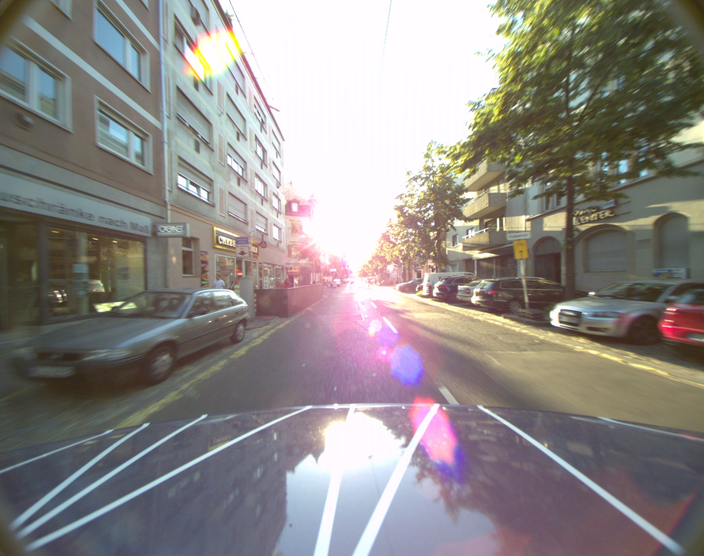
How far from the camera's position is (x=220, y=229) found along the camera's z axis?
13129 millimetres

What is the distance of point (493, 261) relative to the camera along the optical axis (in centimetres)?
2113

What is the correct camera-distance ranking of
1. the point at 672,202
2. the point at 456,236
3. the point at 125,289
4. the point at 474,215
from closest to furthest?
the point at 125,289 → the point at 672,202 → the point at 474,215 → the point at 456,236

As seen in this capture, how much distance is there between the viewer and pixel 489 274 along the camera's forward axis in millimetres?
21767

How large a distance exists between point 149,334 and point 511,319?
10434mm

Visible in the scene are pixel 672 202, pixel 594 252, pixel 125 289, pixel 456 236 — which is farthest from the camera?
pixel 456 236

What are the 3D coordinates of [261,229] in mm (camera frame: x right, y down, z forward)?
(-7343, -4066, 19667)

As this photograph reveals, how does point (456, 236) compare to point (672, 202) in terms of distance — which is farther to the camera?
point (456, 236)

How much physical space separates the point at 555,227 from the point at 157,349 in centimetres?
1911

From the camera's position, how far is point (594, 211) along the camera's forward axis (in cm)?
1229

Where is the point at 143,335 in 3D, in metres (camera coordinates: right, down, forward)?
(-3.25, 0.85, 3.83)

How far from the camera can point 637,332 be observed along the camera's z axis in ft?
17.2

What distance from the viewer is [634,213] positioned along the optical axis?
1063 centimetres

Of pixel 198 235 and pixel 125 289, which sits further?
pixel 198 235

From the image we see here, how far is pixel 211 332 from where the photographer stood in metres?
5.04

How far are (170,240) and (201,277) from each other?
2.99 meters

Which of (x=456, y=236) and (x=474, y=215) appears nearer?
(x=474, y=215)

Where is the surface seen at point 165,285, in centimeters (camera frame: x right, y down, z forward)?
(-687, 18, 905)

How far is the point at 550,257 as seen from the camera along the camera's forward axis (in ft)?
52.2

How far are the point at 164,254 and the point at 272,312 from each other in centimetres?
440

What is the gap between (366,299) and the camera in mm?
19240

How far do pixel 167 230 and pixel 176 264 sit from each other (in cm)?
169

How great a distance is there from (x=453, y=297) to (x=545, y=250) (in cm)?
703
